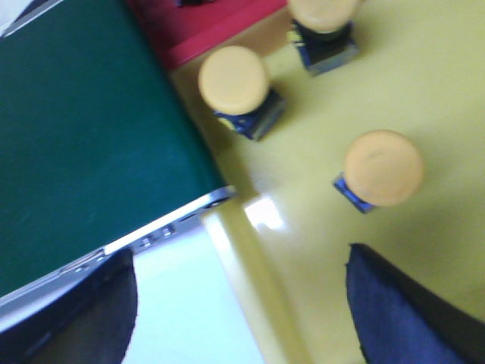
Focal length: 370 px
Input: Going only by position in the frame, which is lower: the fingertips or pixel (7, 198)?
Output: The fingertips.
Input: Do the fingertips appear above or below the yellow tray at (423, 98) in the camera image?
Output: Below.
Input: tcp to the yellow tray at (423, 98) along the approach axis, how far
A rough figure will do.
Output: 16 centimeters.
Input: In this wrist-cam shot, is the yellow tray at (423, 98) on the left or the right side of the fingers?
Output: Right.
